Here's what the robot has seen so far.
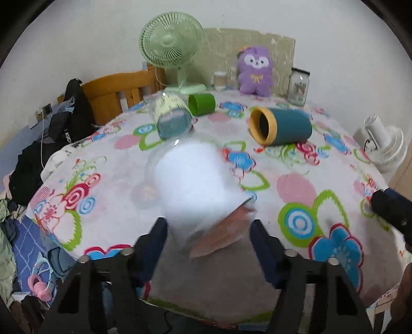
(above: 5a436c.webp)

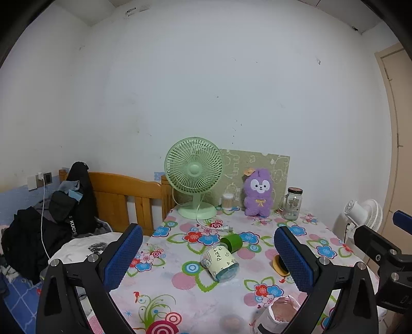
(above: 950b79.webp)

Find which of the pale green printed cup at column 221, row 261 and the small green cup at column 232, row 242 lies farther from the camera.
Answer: the small green cup
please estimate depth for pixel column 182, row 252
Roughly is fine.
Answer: 41 centimetres
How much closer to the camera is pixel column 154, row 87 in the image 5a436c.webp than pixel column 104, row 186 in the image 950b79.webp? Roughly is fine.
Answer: 18 centimetres
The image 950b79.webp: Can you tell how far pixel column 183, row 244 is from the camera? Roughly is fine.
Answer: 46 centimetres
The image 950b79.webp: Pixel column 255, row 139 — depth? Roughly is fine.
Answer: 73 centimetres
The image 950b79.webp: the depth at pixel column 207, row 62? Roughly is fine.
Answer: 66 centimetres
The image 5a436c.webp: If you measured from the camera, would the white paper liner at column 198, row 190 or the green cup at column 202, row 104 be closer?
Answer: the white paper liner
